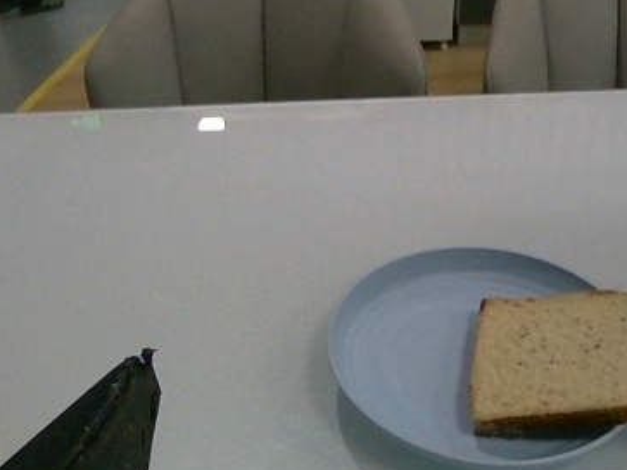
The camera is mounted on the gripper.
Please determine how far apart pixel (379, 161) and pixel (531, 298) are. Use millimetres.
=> Around 295 millimetres.
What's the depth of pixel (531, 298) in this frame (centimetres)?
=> Roughly 44.6 centimetres from the viewpoint.
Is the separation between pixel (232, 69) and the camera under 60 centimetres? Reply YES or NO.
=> NO.
